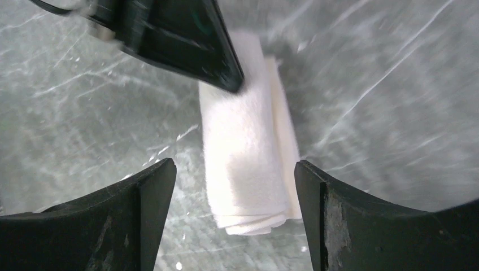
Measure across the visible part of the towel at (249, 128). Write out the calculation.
Real size ≈ 17.5 cm
Endpoints: (242, 32), (257, 234)
Size in pixels = √((257 − 242)² + (234 − 32)²) = 203 px
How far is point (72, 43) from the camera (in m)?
0.353
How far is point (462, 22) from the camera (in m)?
0.208
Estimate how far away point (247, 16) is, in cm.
27.2
